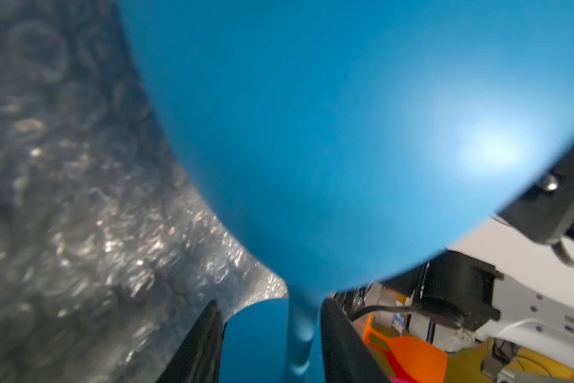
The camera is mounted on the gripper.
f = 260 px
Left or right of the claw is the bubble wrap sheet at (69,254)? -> left
